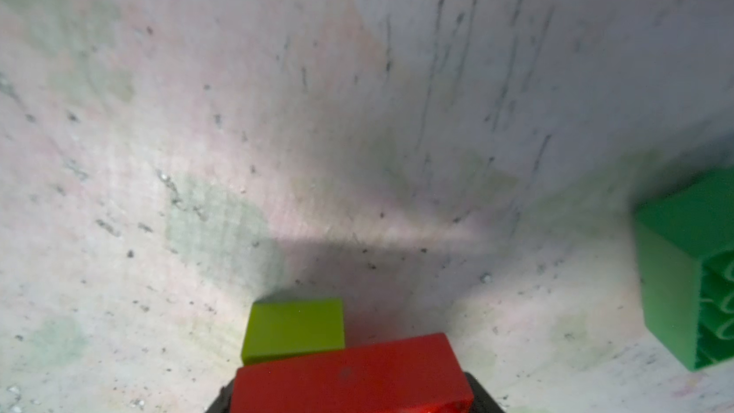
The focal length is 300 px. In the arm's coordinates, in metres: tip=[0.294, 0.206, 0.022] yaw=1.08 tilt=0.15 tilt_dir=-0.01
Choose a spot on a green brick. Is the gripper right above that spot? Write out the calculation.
Green brick: at (297, 328)
Where the gripper would land: (346, 386)
Offset right in the image: about -0.014 m
Offset up in the image: about 0.022 m
Image right, in the arm's axes = (cos(yaw), sin(yaw)) = (cos(1.08), sin(1.08)) = (0.471, 0.882)
Image up, in the arm's axes = (-sin(yaw), cos(yaw)) = (-0.882, 0.471)
Move = offset right * image right + offset up * image up = -0.014 * (0.471, 0.882) + 0.022 * (-0.882, 0.471) = (-0.026, -0.002) m
Goal = tip + move = (0.294, 0.206) + (-0.026, -0.002) = (0.268, 0.204) m
Distance to move = sqrt((-0.026)^2 + (-0.002)^2) = 0.026 m
Lined up (within 0.02 m)? 0.026 >= 0.02, so no
